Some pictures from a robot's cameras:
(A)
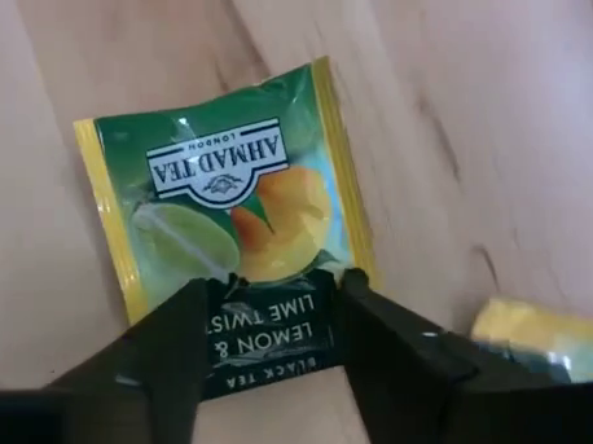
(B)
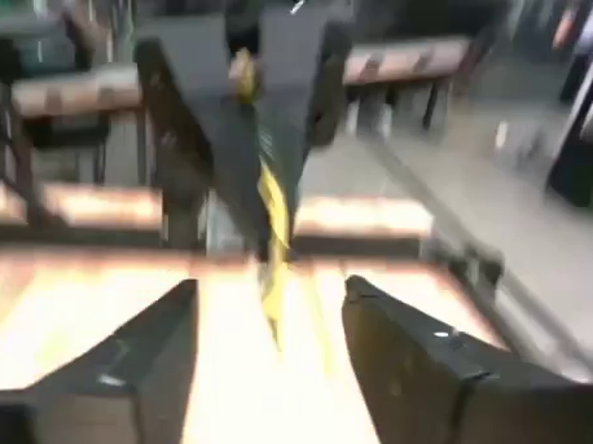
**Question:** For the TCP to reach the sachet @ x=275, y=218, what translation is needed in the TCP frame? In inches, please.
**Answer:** 0.0 left; 0.8 up; 0.3 forward

